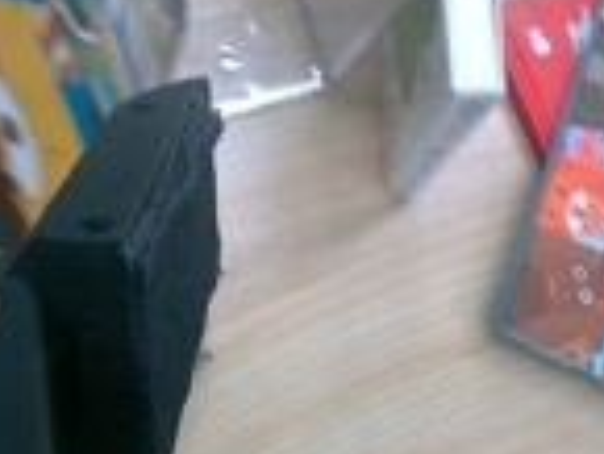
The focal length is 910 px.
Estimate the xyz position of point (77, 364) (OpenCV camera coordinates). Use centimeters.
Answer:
(-1.9, 1.1, 7.9)

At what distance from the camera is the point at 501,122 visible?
15.97 inches

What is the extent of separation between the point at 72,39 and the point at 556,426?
9.86 inches

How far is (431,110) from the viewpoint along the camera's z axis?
28.9cm

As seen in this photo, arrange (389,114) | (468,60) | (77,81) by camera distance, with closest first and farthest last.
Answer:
1. (468,60)
2. (77,81)
3. (389,114)

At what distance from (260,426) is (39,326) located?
0.965ft

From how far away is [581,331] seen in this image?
374 millimetres

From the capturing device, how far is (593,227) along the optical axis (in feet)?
1.261

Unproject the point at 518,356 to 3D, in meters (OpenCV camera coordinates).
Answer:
(0.092, 0.054, 0.388)

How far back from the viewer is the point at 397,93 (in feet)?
1.131

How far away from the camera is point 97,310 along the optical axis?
3.01 inches

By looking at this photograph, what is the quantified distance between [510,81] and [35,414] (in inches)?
14.47

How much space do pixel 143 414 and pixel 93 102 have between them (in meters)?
0.236

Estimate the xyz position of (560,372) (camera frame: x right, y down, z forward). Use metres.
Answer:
(0.111, 0.062, 0.391)

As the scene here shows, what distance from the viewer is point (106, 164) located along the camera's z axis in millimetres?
87

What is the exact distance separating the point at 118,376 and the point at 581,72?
359 mm

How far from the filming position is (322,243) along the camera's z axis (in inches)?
14.77

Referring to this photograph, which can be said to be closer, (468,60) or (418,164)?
(468,60)

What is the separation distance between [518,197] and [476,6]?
0.521 feet

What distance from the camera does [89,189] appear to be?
0.082 m

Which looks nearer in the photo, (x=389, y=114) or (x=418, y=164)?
(x=418, y=164)

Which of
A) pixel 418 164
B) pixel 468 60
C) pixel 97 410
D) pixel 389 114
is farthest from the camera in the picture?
pixel 389 114
